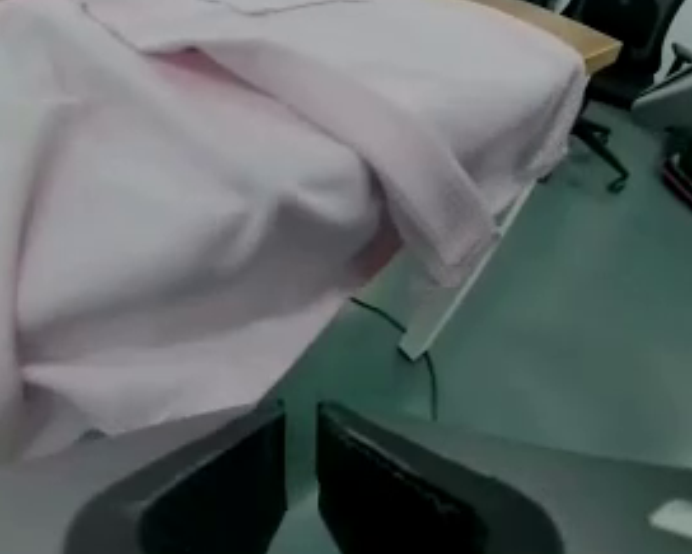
Query: Can you tell how much farther the camera is from the point at (588, 158) than from the point at (484, 318)? Reply in plain English.
Result: The depth of the point at (588, 158) minus the depth of the point at (484, 318) comes out to 25.4 in.
Query: Is the point at (309, 8) nearer than 14 in to the camera or not?
Result: yes
Query: Need depth of the point at (314, 359) from the camera. Reply in plain English.
Result: Measured from the camera, the point at (314, 359) is 35.9 in away.
